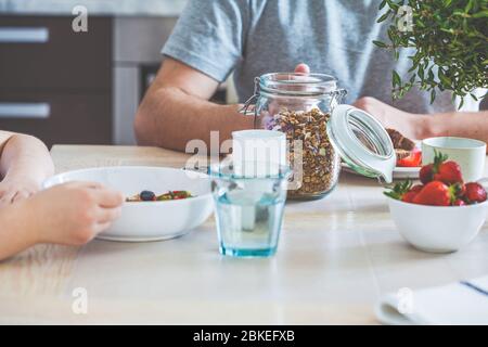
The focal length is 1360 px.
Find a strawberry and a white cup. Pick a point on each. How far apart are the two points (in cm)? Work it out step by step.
Strawberry: pixel (435, 194), depth ≈ 152.8 cm
White cup: pixel (258, 152), depth ≈ 173.1 cm
Gap in the image plane ≈ 20.2 cm
Depth gap = 173.1 − 152.8 = 20.3 cm
Total distance = √(gap in the image plane² + depth gap²) = √(20.2² + 20.3²) = 28.6 cm
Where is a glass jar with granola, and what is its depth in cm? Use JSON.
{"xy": [302, 127], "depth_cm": 176.5}
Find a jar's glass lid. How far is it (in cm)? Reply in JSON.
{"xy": [362, 142], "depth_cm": 178.9}
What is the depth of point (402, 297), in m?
1.395
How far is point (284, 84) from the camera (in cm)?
178.4
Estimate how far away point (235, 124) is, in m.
2.076
